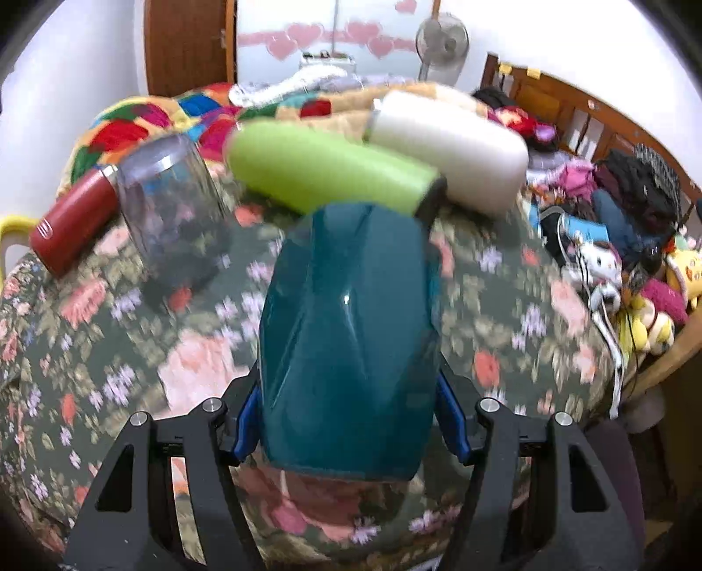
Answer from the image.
what's the gap in depth from the spot at pixel [336, 475] to the spot at pixel [303, 484]
Answer in centimetres. A rough figure will do. Just the number.
Answer: 3
what's the gap in depth from the spot at pixel [198, 366] to the spot at pixel [435, 81]
Answer in centimetres. A rough figure will do. Just the number.
Answer: 152
what's the gap in depth from the spot at pixel [332, 440] to the spot at pixel [410, 182]
Answer in centimetres. A rough figure will do. Just the number.
Answer: 7
Give me the range from the camera to the spot at pixel [161, 357]. Answer in centimetres. A rough figure will do. Just the number.
Answer: 12
